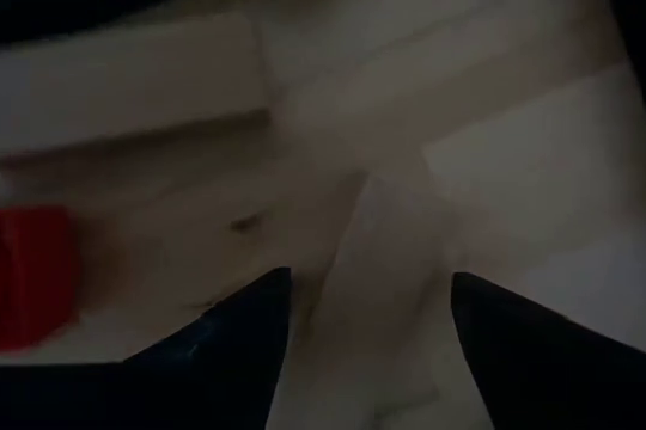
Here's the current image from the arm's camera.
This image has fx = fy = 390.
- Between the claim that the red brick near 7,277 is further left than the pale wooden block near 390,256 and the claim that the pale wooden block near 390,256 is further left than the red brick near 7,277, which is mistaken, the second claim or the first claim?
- the second claim
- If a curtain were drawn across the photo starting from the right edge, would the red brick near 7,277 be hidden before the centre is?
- no
